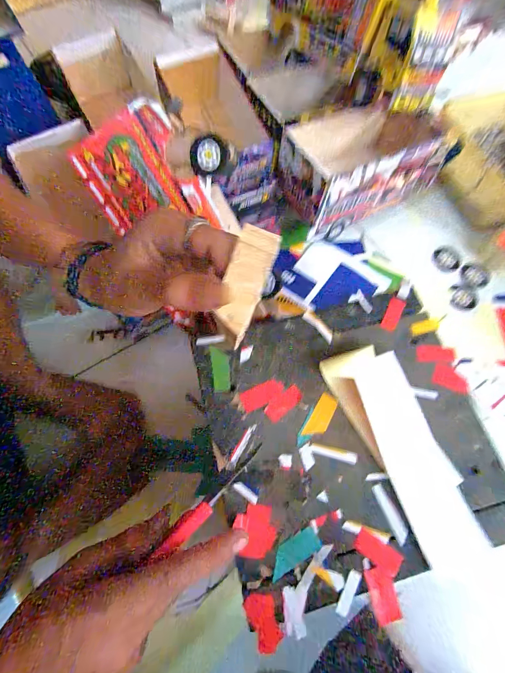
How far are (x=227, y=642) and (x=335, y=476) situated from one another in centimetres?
30.9

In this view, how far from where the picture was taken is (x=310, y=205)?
49.9 cm

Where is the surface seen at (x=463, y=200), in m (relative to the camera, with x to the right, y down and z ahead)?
(0.425, -0.275, 0.601)

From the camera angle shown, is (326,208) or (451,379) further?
(326,208)

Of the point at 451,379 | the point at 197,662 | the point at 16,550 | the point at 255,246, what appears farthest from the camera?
the point at 197,662

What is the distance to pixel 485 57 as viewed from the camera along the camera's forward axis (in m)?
0.821

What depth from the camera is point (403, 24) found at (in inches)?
15.97

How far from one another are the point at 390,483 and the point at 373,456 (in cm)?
2.8

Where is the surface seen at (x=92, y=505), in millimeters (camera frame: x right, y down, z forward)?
(-145, 154, 272)

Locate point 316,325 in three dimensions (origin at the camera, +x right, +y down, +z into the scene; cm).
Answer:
(7.4, -1.2, 34.7)

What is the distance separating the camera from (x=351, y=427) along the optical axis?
30.5cm

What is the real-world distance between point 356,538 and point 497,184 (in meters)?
0.699

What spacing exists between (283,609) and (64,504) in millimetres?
211

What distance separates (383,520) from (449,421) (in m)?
0.120

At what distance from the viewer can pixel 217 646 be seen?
394 millimetres

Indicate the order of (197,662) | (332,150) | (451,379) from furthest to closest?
1. (332,150)
2. (197,662)
3. (451,379)

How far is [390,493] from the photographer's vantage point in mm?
287

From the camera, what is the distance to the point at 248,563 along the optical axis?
0.878ft

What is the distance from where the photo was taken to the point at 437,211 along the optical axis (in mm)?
612

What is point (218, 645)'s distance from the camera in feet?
1.296

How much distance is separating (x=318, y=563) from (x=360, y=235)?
56.9 cm

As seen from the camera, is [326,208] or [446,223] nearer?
[326,208]

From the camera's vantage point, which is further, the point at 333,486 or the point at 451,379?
the point at 451,379
